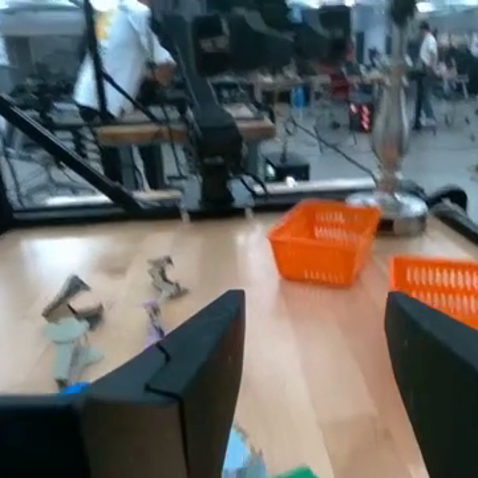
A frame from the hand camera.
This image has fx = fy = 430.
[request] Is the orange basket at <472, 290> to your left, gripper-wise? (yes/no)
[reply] No
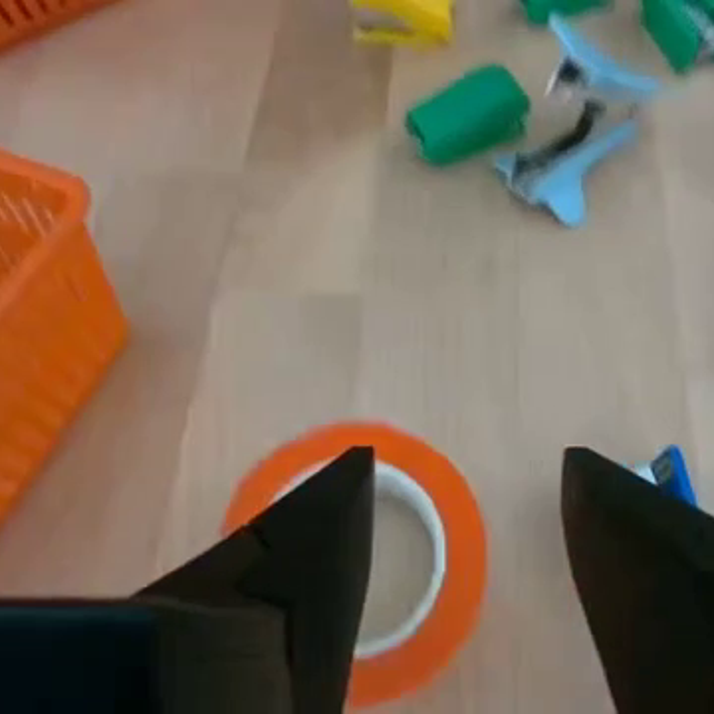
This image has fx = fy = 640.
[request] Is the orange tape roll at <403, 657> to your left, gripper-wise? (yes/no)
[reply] Yes
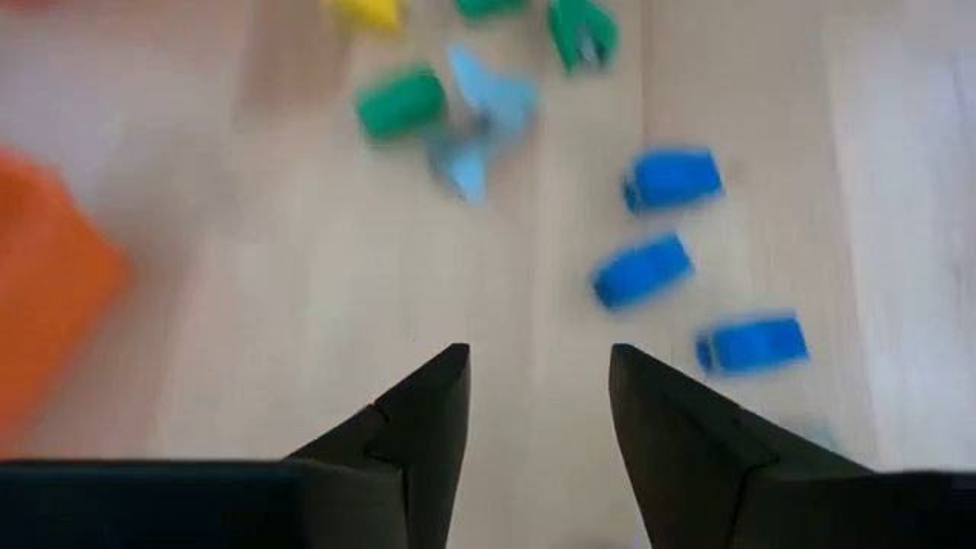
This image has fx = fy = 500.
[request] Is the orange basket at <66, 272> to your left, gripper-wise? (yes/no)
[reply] Yes
